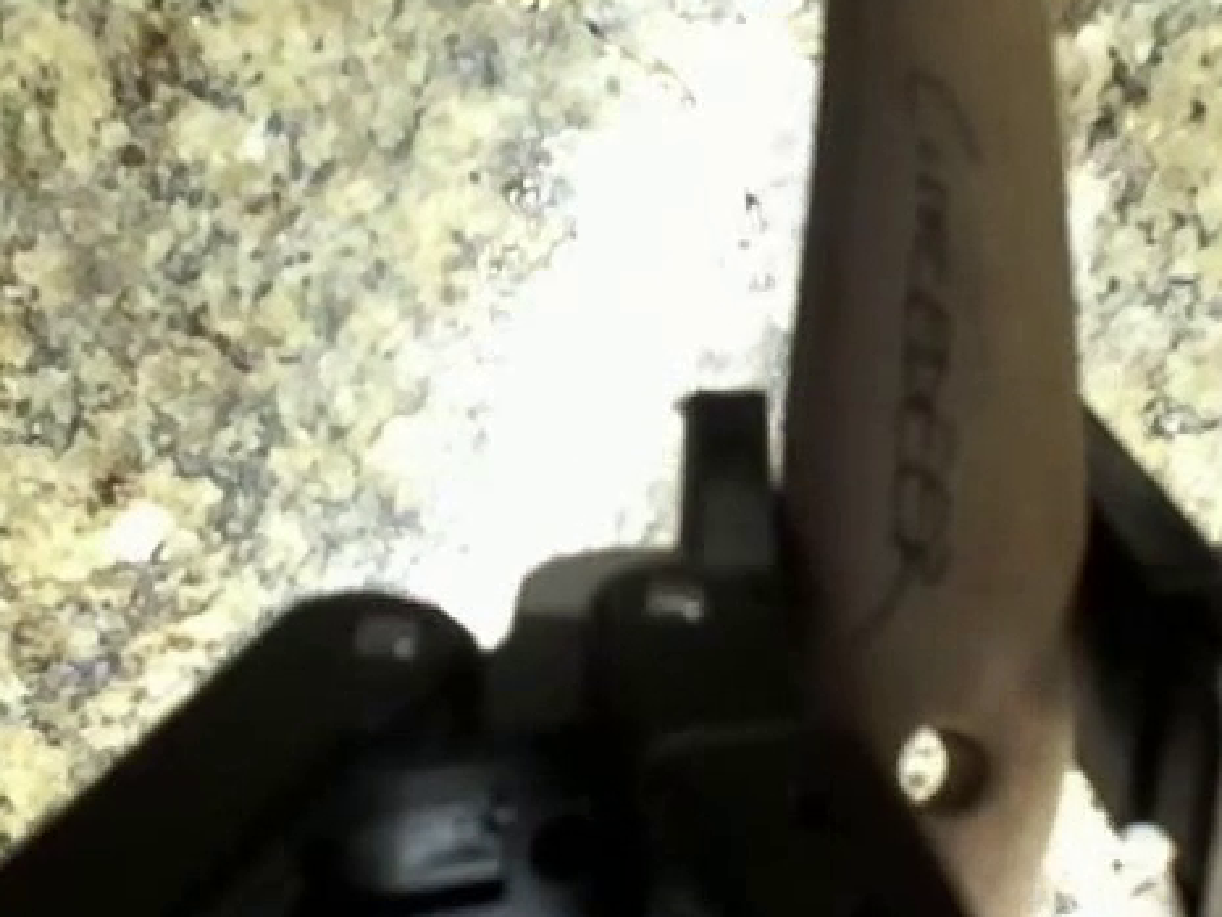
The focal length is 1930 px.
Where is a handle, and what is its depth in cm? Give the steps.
Pixel: (942, 151)
Endpoints: (815, 157), (1063, 157)
Span in pixels = 1063 − 815 = 248 px
Real span ≈ 1.9 cm
Distance from the camera = focal length × real span ÷ span in pixels = 1930 × 1.9 ÷ 248 = 14.8 cm
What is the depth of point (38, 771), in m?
0.474
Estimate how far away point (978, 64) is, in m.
0.147
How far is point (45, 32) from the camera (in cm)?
37.4
